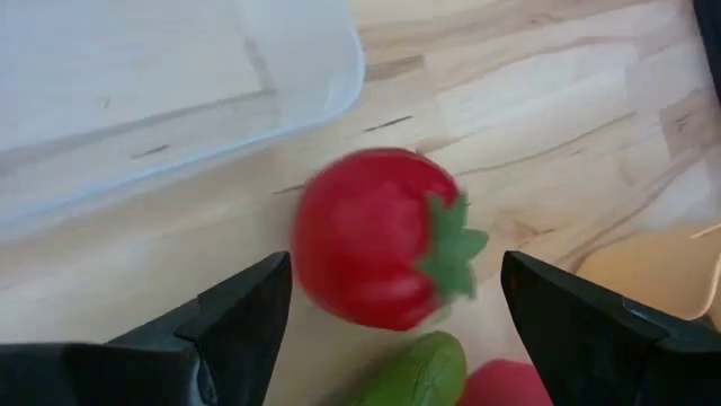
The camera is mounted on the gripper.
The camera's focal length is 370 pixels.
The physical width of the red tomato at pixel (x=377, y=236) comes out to 6.7 cm.
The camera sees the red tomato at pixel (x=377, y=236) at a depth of 11.5 cm.
